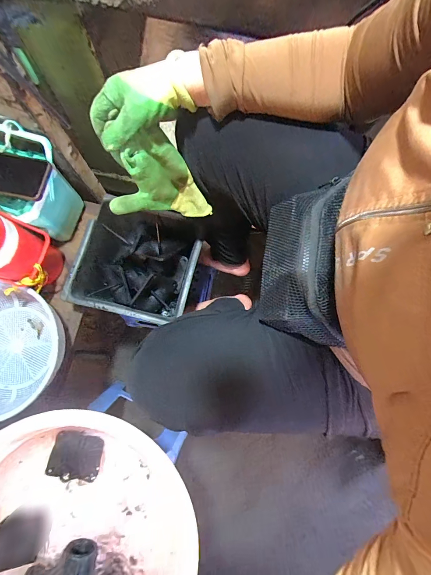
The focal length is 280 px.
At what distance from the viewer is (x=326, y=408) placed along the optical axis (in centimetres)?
34.0

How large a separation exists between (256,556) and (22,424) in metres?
0.898

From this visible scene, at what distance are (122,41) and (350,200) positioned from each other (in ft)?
2.092

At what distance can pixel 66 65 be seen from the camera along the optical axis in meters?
0.652

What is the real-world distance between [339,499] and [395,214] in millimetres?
1127

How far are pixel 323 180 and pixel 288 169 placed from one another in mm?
58

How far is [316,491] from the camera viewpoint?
97.5cm

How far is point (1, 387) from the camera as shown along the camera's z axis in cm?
61.1

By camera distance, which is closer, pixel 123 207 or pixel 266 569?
pixel 123 207

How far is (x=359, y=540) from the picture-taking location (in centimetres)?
93.3

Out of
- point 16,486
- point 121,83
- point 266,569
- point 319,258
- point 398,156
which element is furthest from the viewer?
point 266,569

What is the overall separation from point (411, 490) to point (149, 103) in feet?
1.309

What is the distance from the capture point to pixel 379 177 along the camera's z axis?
0.220m

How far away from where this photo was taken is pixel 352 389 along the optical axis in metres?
0.340

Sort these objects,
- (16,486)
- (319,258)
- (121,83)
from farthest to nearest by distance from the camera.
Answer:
(16,486)
(121,83)
(319,258)

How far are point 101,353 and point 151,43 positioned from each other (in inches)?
37.40

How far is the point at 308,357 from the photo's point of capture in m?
0.346

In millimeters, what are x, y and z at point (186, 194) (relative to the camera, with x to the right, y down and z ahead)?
(-47, -151, 459)

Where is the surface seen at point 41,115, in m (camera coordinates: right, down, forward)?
(-0.299, -0.296, 0.486)

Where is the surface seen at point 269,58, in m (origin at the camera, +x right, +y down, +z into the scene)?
(0.061, -0.256, 0.316)

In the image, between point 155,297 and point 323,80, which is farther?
point 155,297

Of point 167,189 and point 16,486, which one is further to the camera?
point 16,486

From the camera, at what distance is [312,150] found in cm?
39.6
